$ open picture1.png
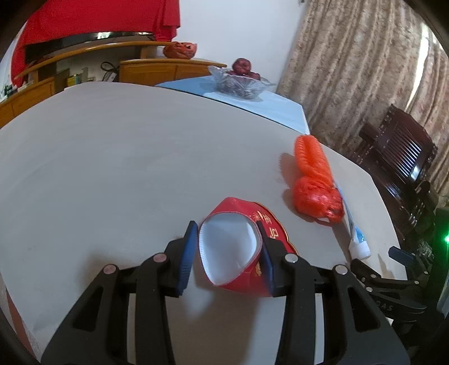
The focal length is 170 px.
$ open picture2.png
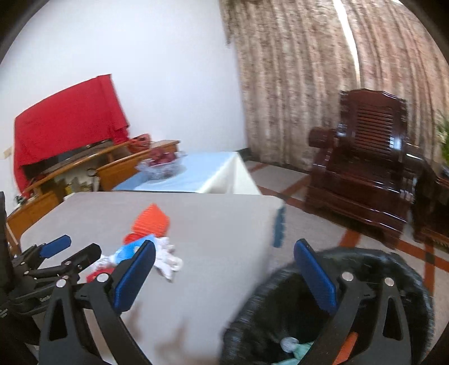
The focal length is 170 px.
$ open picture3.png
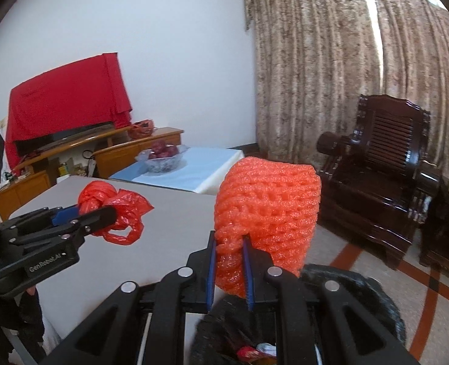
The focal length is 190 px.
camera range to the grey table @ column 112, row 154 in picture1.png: 21.0 cm.
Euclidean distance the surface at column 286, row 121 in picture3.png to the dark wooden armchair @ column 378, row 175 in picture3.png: 131.4 cm.
